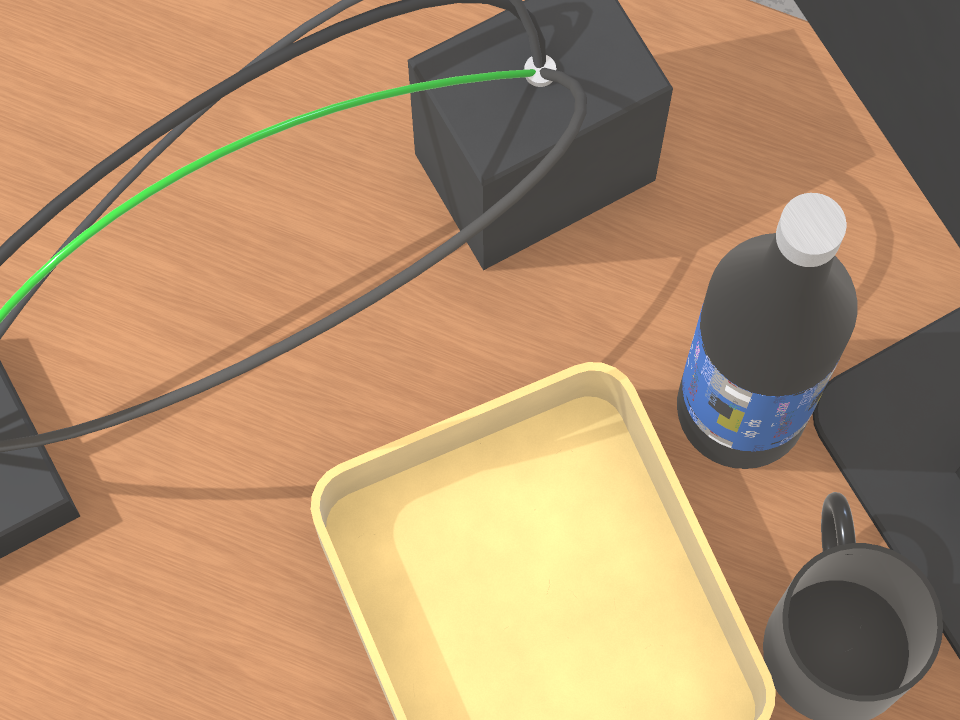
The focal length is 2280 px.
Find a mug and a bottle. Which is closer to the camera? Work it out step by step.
Mug: pixel (851, 626), depth ≈ 128.0 cm
Bottle: pixel (768, 338), depth ≈ 111.5 cm
Compare the depths: 111.5 < 128.0
Closer to the camera: bottle
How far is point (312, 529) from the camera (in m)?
1.301
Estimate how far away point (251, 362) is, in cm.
114.7
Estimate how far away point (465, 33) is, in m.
1.240
